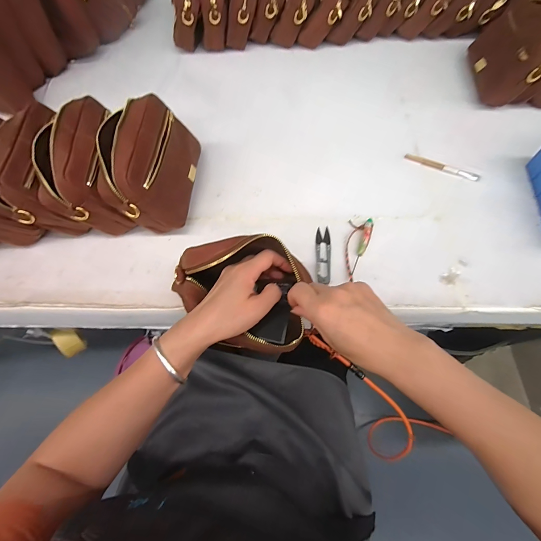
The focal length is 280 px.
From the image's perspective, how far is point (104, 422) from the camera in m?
0.292

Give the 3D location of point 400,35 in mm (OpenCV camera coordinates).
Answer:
(320, -577, 701)

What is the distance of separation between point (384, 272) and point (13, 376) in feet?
5.294

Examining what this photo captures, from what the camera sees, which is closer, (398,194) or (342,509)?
(342,509)

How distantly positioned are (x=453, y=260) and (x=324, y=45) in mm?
620

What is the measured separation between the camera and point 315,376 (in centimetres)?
53.0

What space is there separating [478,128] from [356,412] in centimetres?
101.6

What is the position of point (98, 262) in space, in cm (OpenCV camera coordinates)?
(-27.0, -1.3, 44.7)

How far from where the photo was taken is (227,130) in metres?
0.548

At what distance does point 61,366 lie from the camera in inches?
52.83

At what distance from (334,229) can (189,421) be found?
408 millimetres

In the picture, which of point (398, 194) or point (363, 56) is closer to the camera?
point (398, 194)

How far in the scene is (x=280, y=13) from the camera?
25.57 inches

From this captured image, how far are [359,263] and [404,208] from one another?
0.134 meters

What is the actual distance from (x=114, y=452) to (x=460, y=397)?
340 millimetres

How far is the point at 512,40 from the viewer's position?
544mm

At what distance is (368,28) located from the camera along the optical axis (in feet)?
2.205

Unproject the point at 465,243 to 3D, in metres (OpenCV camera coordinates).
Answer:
(0.303, -0.043, 0.443)

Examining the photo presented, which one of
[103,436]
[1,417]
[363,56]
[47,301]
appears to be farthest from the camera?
[1,417]

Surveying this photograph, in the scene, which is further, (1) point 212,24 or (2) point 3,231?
(1) point 212,24

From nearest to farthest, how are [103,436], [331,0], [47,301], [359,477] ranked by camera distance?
[103,436] → [47,301] → [359,477] → [331,0]

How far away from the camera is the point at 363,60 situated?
675 mm

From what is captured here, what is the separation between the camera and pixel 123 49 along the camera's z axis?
715mm
